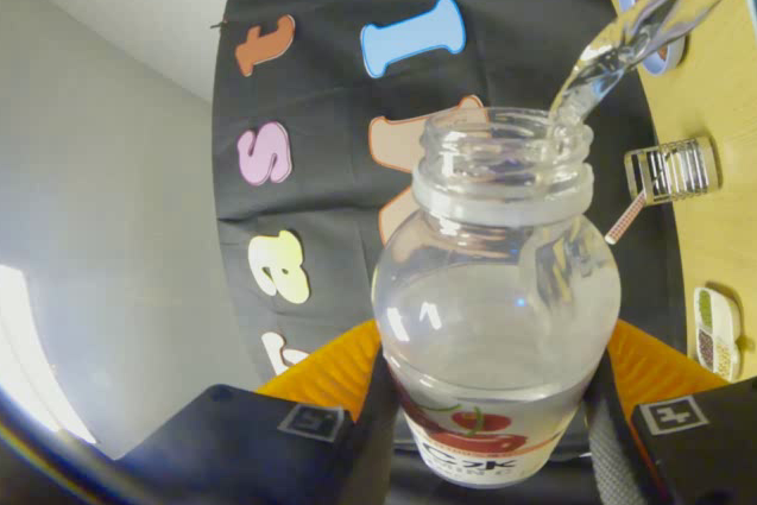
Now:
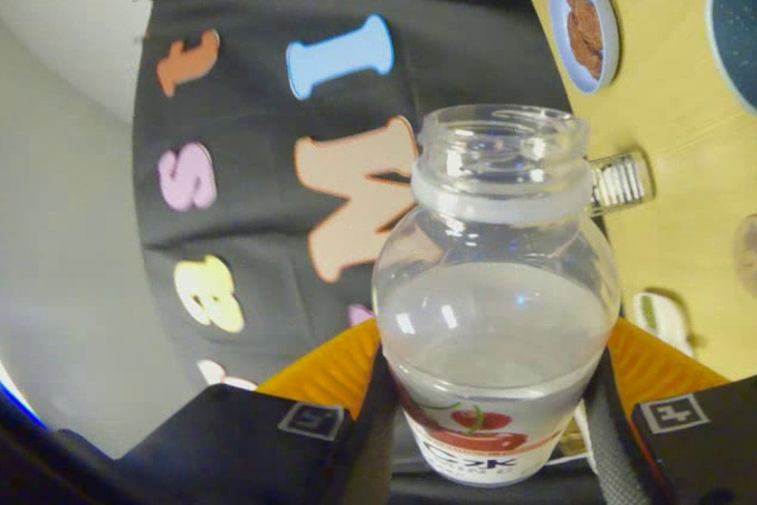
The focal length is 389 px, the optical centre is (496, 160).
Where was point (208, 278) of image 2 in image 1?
[279, 251]
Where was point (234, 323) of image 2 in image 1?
[300, 295]
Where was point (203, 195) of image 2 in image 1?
[280, 171]
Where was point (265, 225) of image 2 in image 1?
[337, 200]
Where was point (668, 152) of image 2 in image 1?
[735, 139]
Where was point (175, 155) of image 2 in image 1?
[253, 133]
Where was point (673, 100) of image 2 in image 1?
[739, 84]
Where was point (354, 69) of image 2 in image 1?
[426, 49]
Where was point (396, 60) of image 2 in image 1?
[468, 40]
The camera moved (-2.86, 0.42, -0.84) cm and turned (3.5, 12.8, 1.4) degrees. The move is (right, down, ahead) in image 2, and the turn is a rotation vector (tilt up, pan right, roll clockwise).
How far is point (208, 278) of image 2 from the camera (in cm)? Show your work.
In image 1: (279, 251)
Lens distortion: too large to triangulate
Depth ≈ 76.6 cm
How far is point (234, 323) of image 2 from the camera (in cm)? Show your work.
In image 1: (300, 295)
Lens distortion: too large to triangulate
Depth ≈ 74.9 cm
